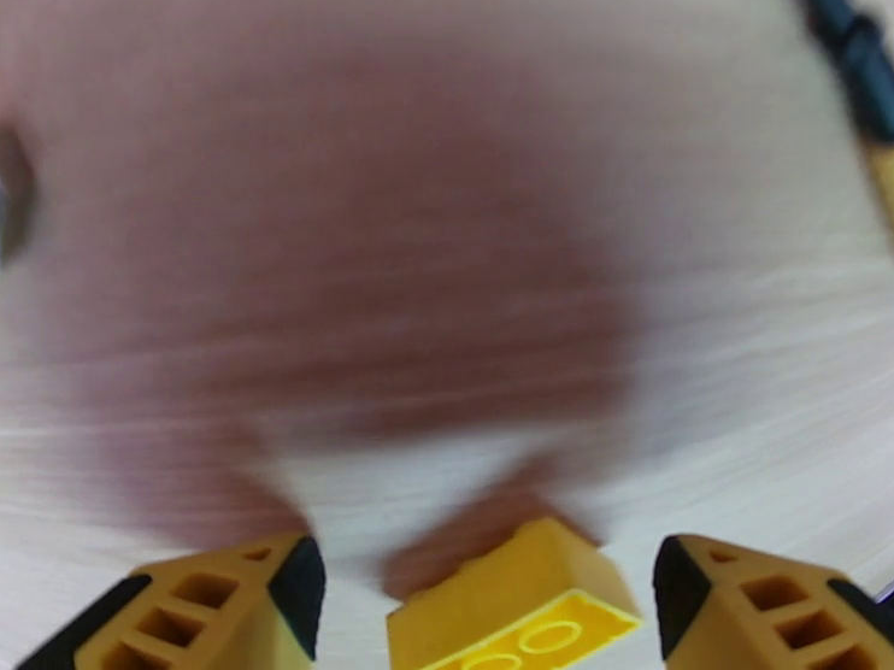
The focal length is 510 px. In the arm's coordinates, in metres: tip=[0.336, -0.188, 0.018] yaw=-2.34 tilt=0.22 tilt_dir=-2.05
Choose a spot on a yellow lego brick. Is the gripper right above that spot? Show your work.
Yellow lego brick: at (542, 603)
Spot straight below the gripper: (496, 562)
Offset right in the picture ≈ 0.006 m
Offset up in the picture ≈ 0.001 m
Picture right, in the arm's axes = (cos(yaw), sin(yaw)) = (cos(-2.34), sin(-2.34)) = (-0.696, -0.718)
Picture up, in the arm's axes = (-sin(yaw), cos(yaw)) = (0.718, -0.696)
Move = offset right × picture right + offset up × picture up = 0.006 × (-0.696, -0.718) + 0.001 × (0.718, -0.696) = (-0.003, -0.005) m
Goal = tip + move = (0.336, -0.188) + (-0.003, -0.005) = (0.333, -0.193) m
Distance to move = √((-0.003)² + (-0.005)²) = 0.006 m
Lined up (within 0.02 m)? 0.006 < 0.02, so yes
